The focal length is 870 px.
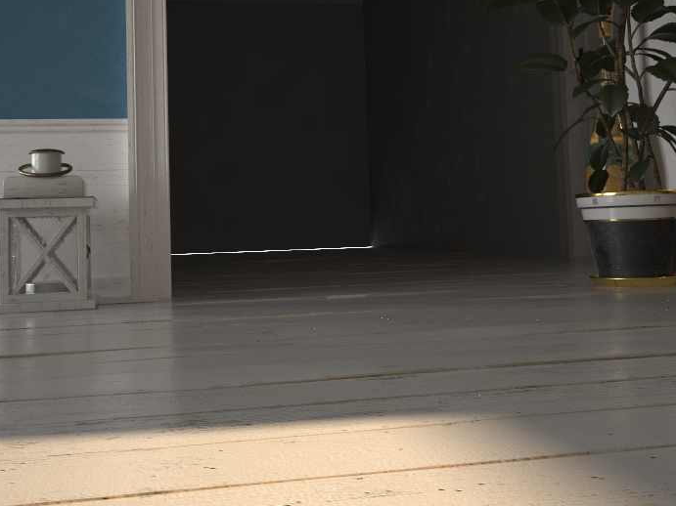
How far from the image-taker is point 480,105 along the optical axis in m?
5.97

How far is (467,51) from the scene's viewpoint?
6.17 metres

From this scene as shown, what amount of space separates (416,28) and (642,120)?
16.2 feet

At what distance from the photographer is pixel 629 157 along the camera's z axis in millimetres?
3343

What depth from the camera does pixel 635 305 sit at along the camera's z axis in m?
2.11

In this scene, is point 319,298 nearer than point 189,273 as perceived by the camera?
Yes

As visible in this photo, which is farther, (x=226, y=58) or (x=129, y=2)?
(x=226, y=58)

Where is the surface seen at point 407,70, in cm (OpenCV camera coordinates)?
(62, -163, 763)

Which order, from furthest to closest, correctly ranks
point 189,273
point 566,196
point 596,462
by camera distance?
1. point 566,196
2. point 189,273
3. point 596,462

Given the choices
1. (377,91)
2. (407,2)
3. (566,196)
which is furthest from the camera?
(377,91)

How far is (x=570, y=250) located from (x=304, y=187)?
4.56 metres

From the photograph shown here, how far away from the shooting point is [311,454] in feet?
2.72

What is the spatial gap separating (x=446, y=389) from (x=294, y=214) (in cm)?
797

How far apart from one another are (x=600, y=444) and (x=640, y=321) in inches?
39.4

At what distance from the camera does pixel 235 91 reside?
350 inches

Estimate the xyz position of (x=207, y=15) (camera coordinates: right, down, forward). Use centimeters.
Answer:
(-136, -248, 883)

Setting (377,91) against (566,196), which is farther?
(377,91)

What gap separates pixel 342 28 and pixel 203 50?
151 centimetres

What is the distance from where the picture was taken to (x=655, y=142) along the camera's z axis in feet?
11.4

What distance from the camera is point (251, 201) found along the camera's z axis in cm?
896

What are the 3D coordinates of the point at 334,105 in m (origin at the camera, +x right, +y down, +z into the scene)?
(-0.04, -1.57, 9.12)

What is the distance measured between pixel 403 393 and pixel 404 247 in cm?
689

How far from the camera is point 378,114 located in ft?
28.5
